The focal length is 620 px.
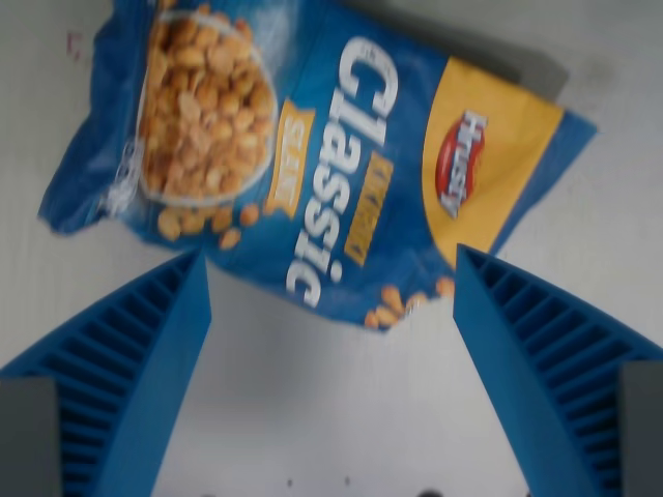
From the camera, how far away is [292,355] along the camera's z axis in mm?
359

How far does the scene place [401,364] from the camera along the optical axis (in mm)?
363

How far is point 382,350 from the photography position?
0.359 meters

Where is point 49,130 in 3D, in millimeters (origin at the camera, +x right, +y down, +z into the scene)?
(-139, -60, 306)

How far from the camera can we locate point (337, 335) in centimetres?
35.4

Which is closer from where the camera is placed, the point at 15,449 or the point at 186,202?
the point at 15,449

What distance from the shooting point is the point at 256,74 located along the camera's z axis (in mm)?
287

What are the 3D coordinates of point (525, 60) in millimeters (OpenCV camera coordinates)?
(90, -92, 299)

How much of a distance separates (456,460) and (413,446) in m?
0.029

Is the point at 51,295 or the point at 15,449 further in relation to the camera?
the point at 51,295

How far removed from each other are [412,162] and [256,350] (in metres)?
0.142

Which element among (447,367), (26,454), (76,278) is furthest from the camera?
(447,367)

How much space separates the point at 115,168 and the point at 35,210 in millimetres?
77

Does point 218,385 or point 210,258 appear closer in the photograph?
point 210,258

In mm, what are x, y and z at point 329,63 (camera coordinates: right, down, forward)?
(-2, -86, 282)

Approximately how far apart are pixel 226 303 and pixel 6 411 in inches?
10.09

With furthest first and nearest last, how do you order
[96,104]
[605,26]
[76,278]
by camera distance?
[76,278], [605,26], [96,104]

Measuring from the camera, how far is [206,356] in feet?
1.170

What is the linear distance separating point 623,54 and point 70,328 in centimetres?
28.4

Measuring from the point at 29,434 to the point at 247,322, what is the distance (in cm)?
26.3

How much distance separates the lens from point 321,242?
1.027ft

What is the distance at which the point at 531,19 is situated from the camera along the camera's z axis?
292 mm

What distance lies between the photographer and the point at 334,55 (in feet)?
0.922
